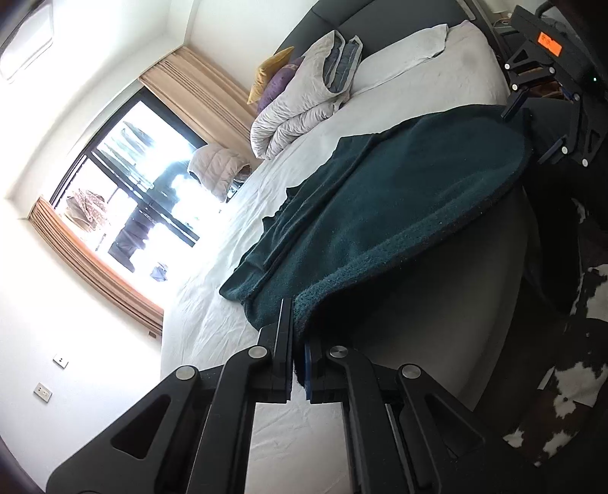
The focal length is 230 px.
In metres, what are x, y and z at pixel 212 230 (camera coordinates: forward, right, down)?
(1.439, -0.547, -0.089)

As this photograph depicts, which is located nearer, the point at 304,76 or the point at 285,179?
the point at 285,179

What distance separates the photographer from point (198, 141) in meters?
2.494

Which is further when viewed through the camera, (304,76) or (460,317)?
(304,76)

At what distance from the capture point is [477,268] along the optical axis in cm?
15.5

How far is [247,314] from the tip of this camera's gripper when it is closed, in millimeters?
253

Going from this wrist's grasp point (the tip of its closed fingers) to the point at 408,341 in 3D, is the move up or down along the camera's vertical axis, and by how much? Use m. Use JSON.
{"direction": "down", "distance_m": 0.042}

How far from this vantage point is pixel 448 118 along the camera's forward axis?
29.8 centimetres

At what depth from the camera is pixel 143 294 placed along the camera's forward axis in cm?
210.3

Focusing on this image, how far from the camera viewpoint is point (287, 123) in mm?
1377

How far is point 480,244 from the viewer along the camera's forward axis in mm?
163

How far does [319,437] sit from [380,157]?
43.7 cm

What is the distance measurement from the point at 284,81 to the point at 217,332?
143.0 cm

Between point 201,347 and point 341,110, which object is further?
point 341,110

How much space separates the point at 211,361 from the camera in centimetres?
36.2

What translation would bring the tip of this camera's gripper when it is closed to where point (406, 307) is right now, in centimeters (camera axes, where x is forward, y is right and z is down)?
(5.0, 9.3, 1.9)

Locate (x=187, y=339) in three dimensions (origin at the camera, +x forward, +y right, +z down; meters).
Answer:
(0.509, -0.275, 0.236)

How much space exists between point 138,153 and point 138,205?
2.770 feet

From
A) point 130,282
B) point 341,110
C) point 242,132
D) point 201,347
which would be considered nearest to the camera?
point 201,347

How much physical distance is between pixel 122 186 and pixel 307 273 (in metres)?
2.818

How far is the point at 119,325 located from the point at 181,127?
7.609 feet

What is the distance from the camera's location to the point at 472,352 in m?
0.119

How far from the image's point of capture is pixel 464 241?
0.588ft

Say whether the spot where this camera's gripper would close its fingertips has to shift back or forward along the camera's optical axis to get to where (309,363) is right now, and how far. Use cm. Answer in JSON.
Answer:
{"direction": "back", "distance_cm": 5.6}

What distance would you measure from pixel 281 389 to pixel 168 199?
142.19 inches

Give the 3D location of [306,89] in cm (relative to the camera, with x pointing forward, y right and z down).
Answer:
(107.3, 4.6, -83.9)

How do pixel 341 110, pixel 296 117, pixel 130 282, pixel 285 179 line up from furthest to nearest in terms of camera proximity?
pixel 130 282
pixel 296 117
pixel 341 110
pixel 285 179
